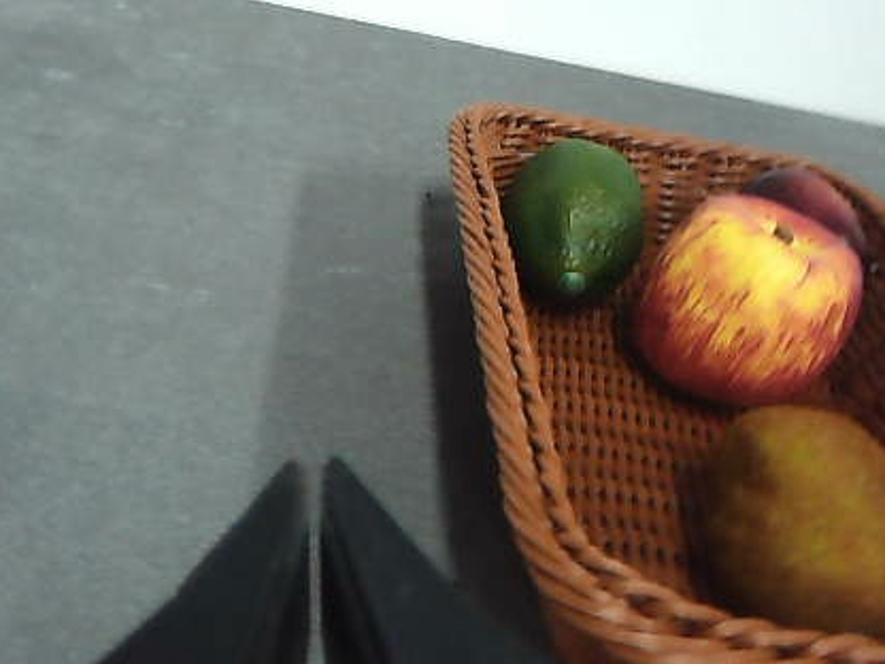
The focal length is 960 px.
Q: Could you tell me the side and height adjustment to line the gripper up with the yellowish fruit at (813, 522)? I need it in cm. A rough figure will do. Tell me briefly.
A: 13 centimetres right and 8 centimetres down.
Q: What's the range from the camera to the green fruit at (575, 218)? I need it in cm. A rough figure will do. Tell me briefly.
A: Its depth is about 37 centimetres.
Q: What lateral offset separates the dark purple fruit at (809, 196) from the gripper's fingertips? I need it in cm. A rough figure will do. Tell me briefly.
A: Looks like 20 centimetres right.
Q: How far forward is the red-yellow apple at (747, 296), measured from the fingertips along where the gripper points? I need it in cm. A rough figure will do. Tell me briefly.
A: Approx. 19 centimetres.
